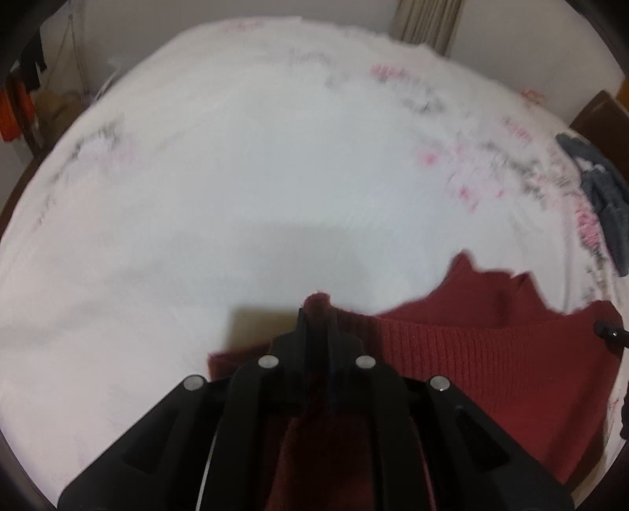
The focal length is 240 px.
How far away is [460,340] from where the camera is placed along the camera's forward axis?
14.9 cm

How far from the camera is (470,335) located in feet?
0.500

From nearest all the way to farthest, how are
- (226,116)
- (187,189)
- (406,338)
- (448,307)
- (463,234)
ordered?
(406,338)
(448,307)
(187,189)
(463,234)
(226,116)

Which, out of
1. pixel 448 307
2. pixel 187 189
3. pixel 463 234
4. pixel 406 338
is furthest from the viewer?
pixel 463 234

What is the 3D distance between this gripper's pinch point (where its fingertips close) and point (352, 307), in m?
0.051

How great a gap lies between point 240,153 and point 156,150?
0.368 ft

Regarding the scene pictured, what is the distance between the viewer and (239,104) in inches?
11.03

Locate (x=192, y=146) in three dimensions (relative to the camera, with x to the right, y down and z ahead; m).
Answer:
(-0.144, -0.131, 0.232)

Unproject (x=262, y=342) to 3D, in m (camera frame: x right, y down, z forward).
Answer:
(-0.035, 0.055, 0.148)

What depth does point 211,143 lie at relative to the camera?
237 mm

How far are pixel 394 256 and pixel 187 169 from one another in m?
0.223

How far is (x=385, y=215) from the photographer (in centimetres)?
22.2

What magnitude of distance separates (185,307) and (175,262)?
3.9 cm

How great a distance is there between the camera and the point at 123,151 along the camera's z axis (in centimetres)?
21.8

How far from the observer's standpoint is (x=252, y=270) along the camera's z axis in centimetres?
17.6

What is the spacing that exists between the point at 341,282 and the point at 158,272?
0.468 feet

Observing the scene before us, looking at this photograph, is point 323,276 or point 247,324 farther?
point 323,276

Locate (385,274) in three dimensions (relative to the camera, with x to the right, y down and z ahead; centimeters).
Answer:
(5.6, 1.3, 19.1)

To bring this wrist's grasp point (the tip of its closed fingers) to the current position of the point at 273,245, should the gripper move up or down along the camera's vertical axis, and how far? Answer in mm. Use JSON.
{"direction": "up", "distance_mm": 45}

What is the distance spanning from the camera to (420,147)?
29.1 centimetres

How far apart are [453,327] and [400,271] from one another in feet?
0.215

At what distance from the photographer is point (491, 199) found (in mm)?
265

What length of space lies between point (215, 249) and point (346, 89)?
1.151 ft

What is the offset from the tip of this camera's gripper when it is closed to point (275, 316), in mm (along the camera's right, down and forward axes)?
(-28, 5, 31)

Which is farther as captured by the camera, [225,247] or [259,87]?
[259,87]

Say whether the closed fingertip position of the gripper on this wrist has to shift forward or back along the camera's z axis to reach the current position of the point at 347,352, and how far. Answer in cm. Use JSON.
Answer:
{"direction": "back", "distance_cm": 4.4}

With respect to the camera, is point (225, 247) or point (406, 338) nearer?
point (406, 338)
